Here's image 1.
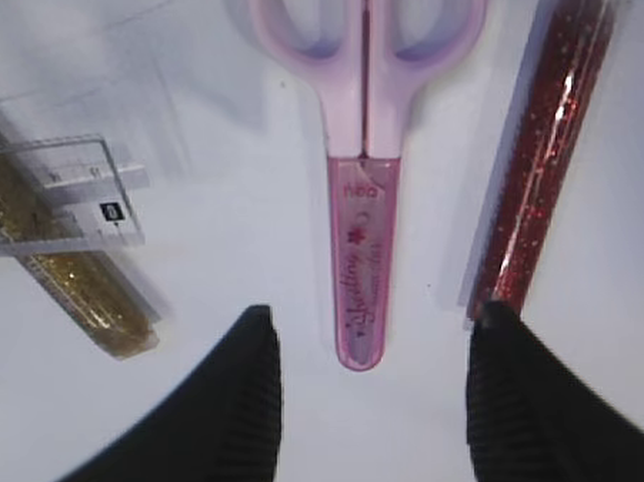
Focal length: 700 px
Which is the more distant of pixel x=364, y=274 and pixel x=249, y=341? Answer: pixel x=364, y=274
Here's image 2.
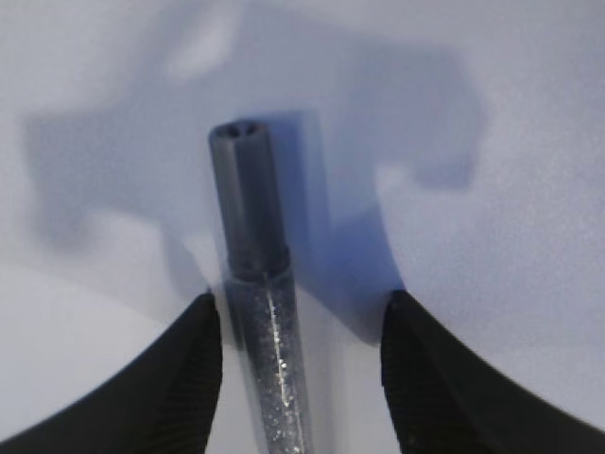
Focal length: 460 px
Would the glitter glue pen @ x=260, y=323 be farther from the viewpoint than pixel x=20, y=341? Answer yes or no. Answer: no
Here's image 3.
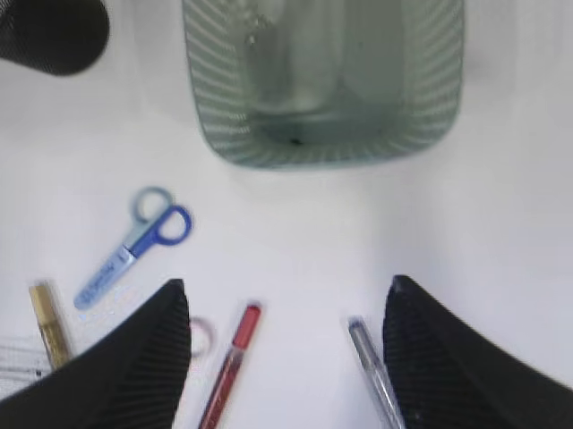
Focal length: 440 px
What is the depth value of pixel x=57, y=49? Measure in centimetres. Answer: 31.5
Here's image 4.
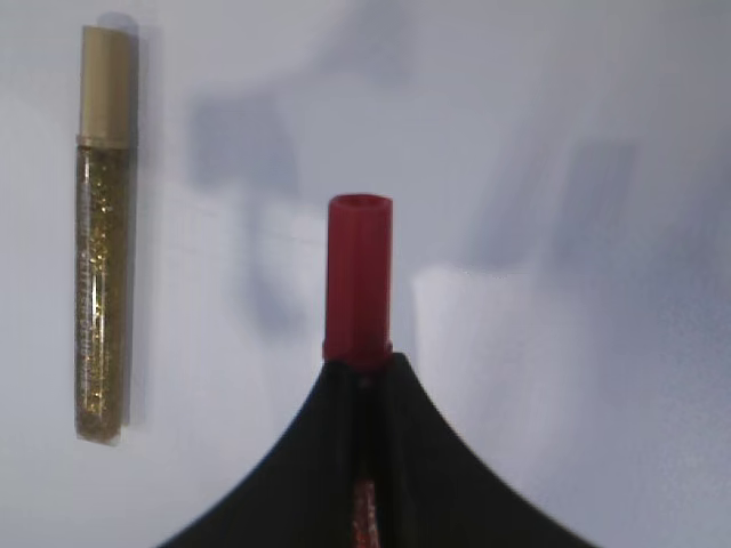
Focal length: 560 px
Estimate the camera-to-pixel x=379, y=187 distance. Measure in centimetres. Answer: 16.7
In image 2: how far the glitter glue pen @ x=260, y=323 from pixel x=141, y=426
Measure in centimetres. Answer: 4.4
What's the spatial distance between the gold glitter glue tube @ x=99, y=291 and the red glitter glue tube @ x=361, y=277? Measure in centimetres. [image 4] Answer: 10.7
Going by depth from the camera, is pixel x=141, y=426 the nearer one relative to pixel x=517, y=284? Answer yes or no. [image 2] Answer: yes
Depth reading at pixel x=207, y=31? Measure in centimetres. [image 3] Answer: 28.8
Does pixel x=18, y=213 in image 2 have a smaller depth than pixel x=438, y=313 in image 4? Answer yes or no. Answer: yes
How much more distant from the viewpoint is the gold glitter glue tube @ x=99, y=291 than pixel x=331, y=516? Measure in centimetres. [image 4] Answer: 10.5
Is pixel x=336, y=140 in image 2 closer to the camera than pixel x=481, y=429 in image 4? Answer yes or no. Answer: yes
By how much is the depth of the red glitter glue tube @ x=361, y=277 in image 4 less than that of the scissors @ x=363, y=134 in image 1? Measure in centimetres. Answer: 6.9
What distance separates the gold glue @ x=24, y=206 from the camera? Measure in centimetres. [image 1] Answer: 18.2
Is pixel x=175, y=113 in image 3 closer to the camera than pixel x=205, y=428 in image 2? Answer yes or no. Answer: no
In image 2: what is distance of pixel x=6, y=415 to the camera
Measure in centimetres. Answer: 14.4
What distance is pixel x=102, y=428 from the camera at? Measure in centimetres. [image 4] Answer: 18.4
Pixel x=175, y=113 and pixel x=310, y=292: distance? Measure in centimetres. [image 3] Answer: 17.6
